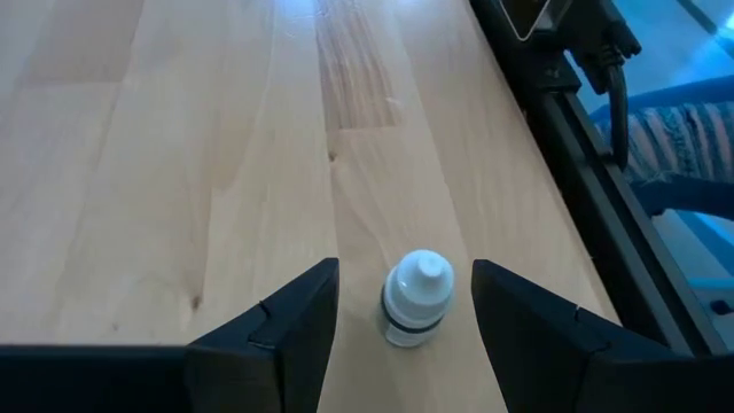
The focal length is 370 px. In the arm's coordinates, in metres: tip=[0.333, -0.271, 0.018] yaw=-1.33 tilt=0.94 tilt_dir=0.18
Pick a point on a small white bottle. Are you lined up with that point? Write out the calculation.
Small white bottle: at (418, 301)
Spot straight below the gripper: (404, 275)
Gap right in the picture ≈ 0.001 m
Gap up in the picture ≈ -0.013 m
Picture right, in the arm's axes = (cos(yaw), sin(yaw)) = (cos(-1.33), sin(-1.33)) = (0.238, -0.971)
Picture up, in the arm's axes = (-sin(yaw), cos(yaw)) = (0.971, 0.238)
Move = gap right × picture right + gap up × picture up = 0.001 × (0.238, -0.971) + (-0.013) × (0.971, 0.238) = (-0.012, -0.004) m
Target = tip + move = (0.333, -0.271) + (-0.012, -0.004) = (0.321, -0.275) m
Distance to move = √((-0.012)² + (-0.004)²) = 0.013 m
Lined up (within 0.02 m)? 0.013 < 0.02, so yes
